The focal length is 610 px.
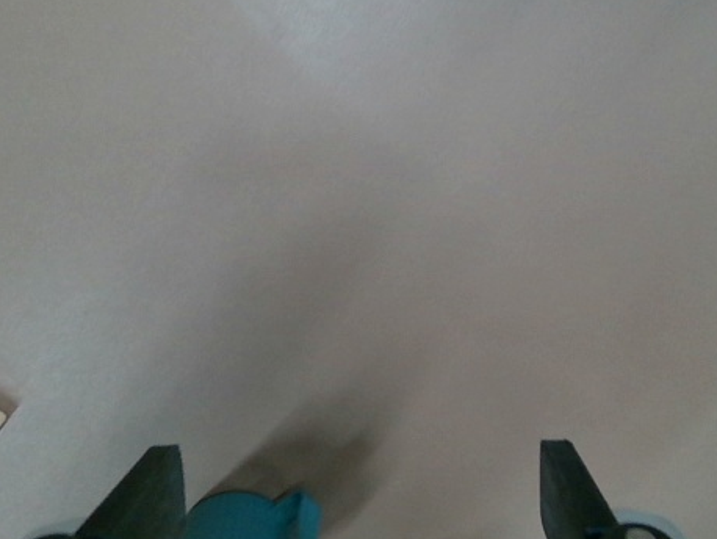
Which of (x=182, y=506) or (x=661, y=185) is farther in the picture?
(x=661, y=185)

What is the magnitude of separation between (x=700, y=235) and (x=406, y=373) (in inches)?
8.21

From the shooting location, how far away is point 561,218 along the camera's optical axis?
0.36 meters

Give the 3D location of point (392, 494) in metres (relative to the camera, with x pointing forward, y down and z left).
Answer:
(0.417, 0.151, -0.023)

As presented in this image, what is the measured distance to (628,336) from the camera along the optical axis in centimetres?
39.0

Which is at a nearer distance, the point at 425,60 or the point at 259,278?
the point at 425,60

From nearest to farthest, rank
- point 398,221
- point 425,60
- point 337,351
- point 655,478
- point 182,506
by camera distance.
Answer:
point 182,506, point 425,60, point 398,221, point 337,351, point 655,478

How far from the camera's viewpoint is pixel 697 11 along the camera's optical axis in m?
0.33

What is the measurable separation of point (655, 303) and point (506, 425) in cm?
12.7

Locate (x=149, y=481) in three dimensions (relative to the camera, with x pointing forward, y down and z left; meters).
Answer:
(0.137, 0.046, 0.045)

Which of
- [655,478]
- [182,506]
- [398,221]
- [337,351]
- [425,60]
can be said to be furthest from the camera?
[655,478]

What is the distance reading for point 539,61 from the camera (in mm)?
334

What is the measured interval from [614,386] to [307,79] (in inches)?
11.05

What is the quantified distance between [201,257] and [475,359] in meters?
0.18

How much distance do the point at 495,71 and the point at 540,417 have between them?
0.23m

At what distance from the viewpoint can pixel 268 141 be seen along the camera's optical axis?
1.119 ft

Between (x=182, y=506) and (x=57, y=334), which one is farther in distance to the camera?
(x=57, y=334)

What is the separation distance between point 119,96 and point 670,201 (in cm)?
33.0

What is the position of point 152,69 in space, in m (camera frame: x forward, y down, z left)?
(0.327, -0.107, 0.110)

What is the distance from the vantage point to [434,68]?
333 mm

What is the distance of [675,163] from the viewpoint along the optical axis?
14.02 inches

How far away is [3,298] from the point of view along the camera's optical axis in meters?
0.36

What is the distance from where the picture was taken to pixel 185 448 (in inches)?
15.64
